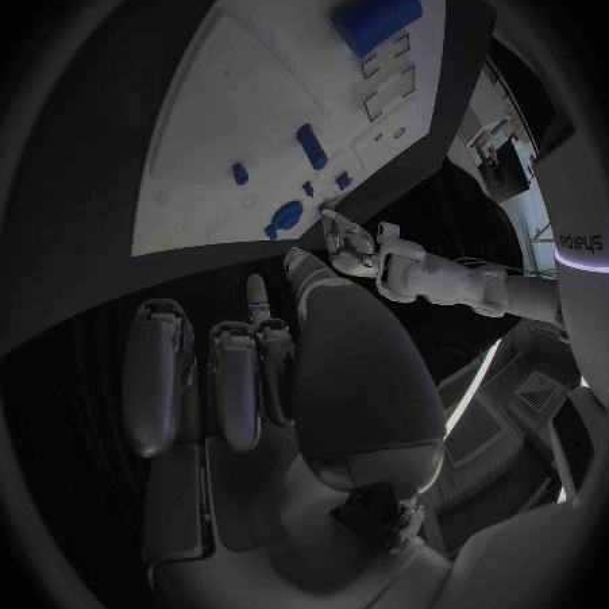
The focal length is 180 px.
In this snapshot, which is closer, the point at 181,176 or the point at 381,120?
the point at 181,176

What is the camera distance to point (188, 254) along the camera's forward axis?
24.2cm

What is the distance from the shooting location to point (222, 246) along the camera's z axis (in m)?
0.290

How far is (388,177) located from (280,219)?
1.096ft

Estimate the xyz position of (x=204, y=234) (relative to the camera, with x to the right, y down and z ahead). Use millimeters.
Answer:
(-139, -79, 223)

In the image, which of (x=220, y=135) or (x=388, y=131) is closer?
(x=220, y=135)

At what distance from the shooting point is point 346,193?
0.374 metres

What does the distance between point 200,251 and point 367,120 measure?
293mm

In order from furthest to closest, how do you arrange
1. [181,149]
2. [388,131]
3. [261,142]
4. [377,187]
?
[377,187] > [388,131] > [261,142] > [181,149]

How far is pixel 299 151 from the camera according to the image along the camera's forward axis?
17.6 cm

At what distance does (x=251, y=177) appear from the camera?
0.173m

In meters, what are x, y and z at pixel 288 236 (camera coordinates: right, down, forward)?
(-0.039, -0.134, 0.435)

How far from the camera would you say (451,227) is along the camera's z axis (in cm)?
101.6

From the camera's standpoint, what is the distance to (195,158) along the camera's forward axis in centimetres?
10.9

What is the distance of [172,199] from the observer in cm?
13.7

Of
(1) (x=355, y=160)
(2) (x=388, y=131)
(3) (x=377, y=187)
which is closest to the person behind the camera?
(2) (x=388, y=131)

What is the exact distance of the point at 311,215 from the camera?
385mm

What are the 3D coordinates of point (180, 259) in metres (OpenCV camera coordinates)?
(-0.193, -0.057, 0.239)

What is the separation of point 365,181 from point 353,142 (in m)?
0.177

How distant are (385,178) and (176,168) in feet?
1.590

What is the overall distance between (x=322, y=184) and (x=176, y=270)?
0.273 m
